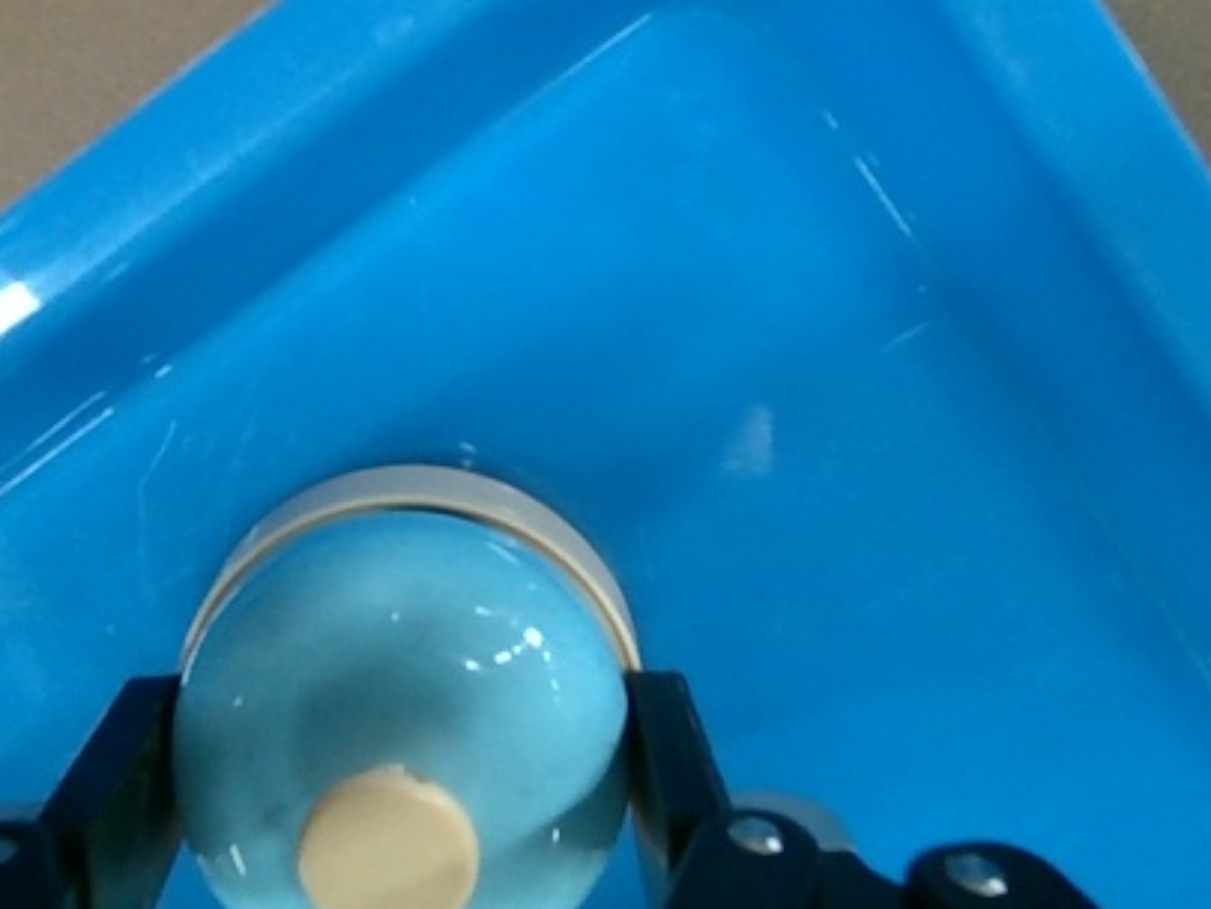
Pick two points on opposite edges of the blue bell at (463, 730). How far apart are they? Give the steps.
Actual size ≈ 5.3 cm
Edges: (178, 713), (622, 740)
Size in the image = √((622 - 178)² + (740 - 713)²) = 445 px
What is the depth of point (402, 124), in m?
0.14
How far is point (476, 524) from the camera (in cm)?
14.4
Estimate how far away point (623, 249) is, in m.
0.16
